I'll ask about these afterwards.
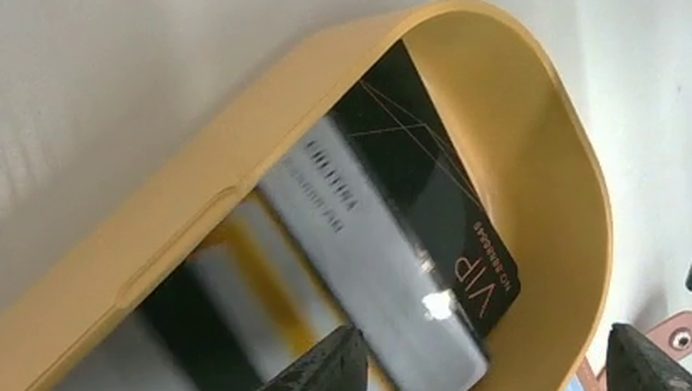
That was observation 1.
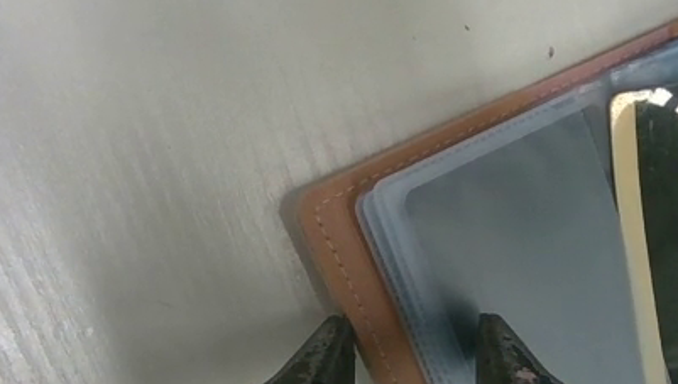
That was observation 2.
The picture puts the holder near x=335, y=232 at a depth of one hundred forty-seven millimetres.
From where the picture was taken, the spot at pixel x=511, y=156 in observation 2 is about one hundred fifty-three millimetres away.
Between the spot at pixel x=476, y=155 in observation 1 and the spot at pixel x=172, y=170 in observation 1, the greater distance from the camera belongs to the spot at pixel x=476, y=155 in observation 1.
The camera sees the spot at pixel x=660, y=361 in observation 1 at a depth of one hundred eight millimetres.
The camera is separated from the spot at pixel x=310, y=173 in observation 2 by one hundred fifty millimetres.
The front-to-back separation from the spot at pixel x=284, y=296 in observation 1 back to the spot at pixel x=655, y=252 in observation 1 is one hundred twenty-eight millimetres.
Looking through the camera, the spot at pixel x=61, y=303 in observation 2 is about one hundred thirty-eight millimetres away.
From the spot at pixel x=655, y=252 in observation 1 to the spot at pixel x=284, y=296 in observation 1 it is one hundred ninety-one millimetres.
